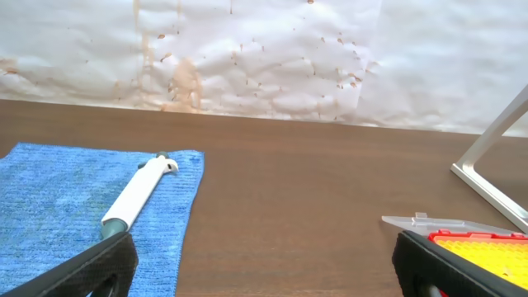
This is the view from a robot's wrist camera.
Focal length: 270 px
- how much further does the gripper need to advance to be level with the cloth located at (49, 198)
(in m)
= 0.183
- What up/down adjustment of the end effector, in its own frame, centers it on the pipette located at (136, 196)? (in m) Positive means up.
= -0.124
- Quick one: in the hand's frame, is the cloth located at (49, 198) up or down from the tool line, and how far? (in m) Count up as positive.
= -0.130
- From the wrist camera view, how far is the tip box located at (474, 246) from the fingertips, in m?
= 0.275
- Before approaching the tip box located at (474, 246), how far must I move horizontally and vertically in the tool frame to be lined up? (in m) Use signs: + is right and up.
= (0.204, -0.127)
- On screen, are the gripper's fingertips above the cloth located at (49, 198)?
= no
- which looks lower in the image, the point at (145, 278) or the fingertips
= the point at (145, 278)
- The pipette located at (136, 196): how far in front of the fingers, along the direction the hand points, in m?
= 0.186
